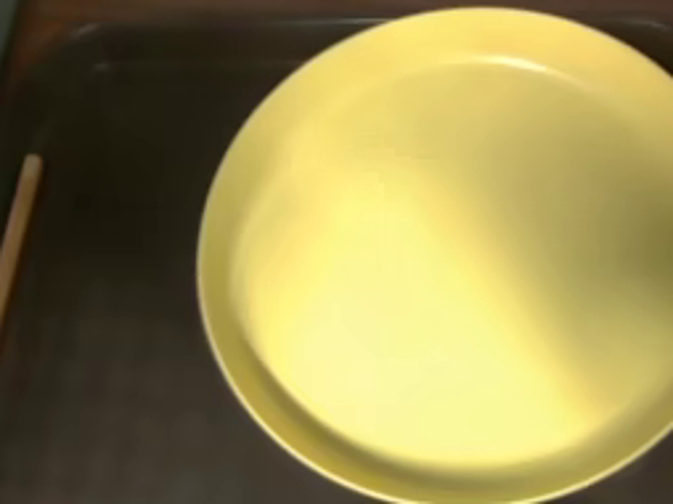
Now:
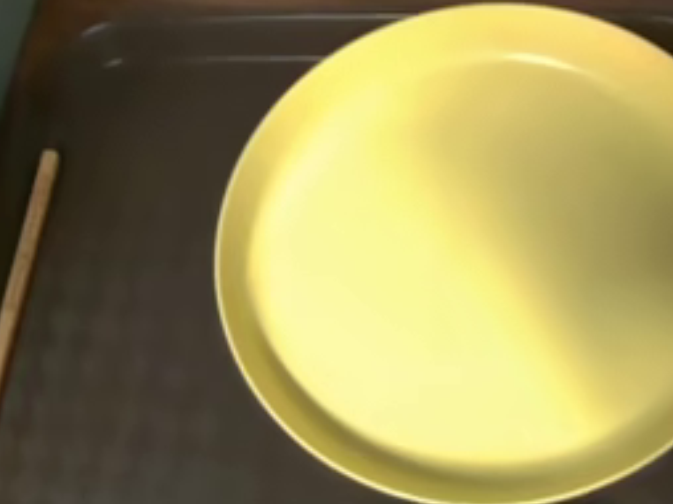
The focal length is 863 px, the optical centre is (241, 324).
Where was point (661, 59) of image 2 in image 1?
[638, 62]
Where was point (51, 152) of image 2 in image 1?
[34, 157]
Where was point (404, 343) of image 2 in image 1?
[386, 346]
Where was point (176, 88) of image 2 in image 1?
[158, 93]
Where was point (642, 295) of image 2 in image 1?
[622, 297]
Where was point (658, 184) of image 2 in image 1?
[637, 186]
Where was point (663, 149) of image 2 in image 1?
[642, 152]
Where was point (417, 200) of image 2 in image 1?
[399, 203]
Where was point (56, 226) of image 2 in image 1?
[39, 231]
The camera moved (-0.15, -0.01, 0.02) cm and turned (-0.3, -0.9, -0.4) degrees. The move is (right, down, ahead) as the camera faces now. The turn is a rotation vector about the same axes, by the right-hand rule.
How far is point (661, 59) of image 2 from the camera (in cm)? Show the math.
In image 1: (638, 62)
Lens distortion: small
Without the rotation = (638, 62) rotated by (0.3, 0.9, 0.4) degrees = (657, 58)
Disparity in x = 657 - 661 = -4 px, too small to triangulate
Estimated depth: about 29.6 cm
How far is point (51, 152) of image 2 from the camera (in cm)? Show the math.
In image 1: (34, 157)
Lens distortion: small
Without the rotation = (34, 157) rotated by (0.3, 0.9, 0.4) degrees = (49, 152)
Disparity in x = 49 - 51 = -2 px, too small to triangulate
Estimated depth: about 37.6 cm
